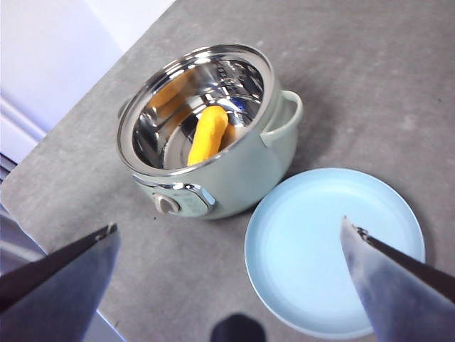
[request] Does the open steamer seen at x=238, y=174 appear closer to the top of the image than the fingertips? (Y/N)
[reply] Y.
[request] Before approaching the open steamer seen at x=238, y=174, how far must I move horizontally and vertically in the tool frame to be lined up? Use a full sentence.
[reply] Aligning the claw with the open steamer seen at x=238, y=174 in the gripper's frame takes 0.7 cm right and 7.5 cm down.
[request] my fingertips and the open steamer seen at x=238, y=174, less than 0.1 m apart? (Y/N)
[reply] N
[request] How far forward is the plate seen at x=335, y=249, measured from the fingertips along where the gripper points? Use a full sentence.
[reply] Along the tool axis, the plate seen at x=335, y=249 sits beyond the tool tip by 20.9 cm.
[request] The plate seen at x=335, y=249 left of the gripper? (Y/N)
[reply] N
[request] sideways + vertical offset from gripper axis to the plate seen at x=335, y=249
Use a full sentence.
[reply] Aligning the claw with the plate seen at x=335, y=249 in the gripper's own frame takes 12.3 cm right and 15.6 cm down.
